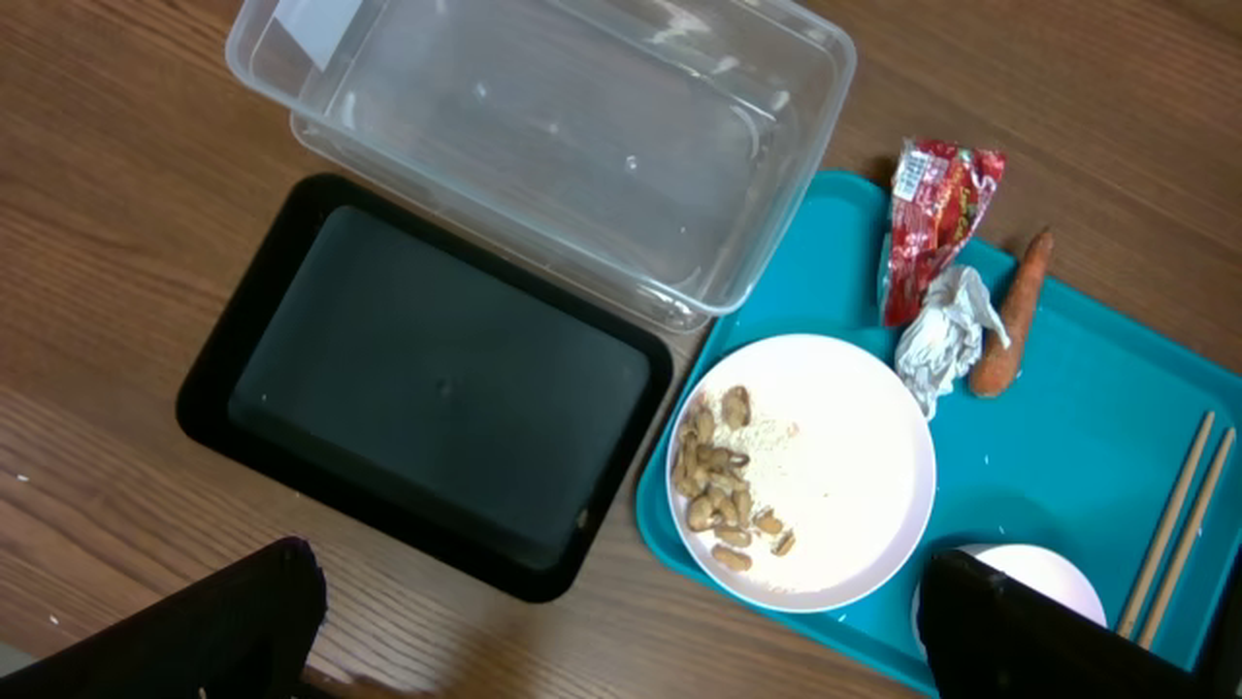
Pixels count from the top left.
Input: What's the actual width across the black tray?
A: 25.7 in B: 14.2 in C: 4.3 in D: 7.8 in
Output: D: 7.8 in
Input: Say the depth of the black tray.
A: 16.9 in B: 11.7 in
Output: A: 16.9 in
